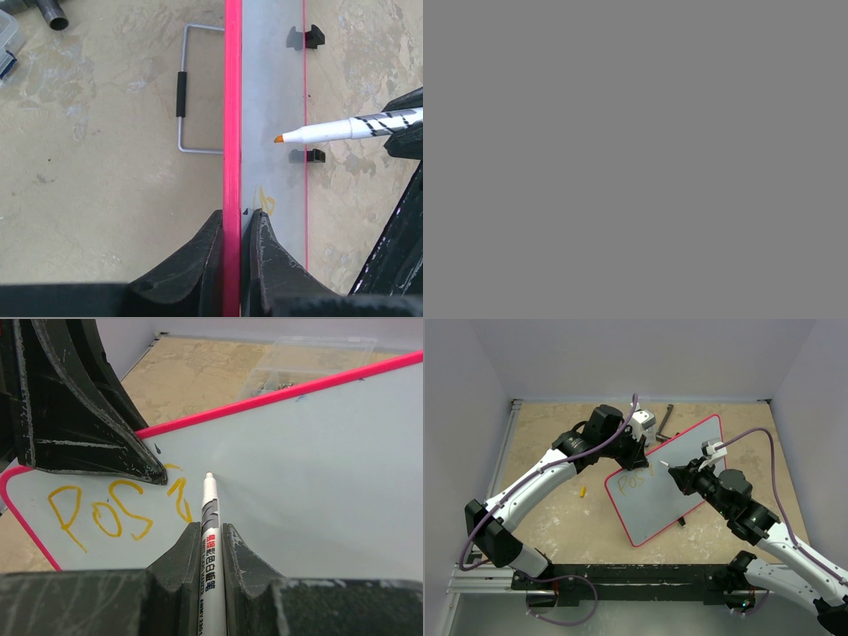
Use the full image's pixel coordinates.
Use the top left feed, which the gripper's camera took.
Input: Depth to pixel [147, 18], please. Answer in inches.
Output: Approx. 16.0in
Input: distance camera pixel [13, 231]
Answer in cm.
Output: Approx. 36.5cm
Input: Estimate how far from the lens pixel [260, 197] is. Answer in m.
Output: Approx. 0.143m
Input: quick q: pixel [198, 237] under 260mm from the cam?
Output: Yes
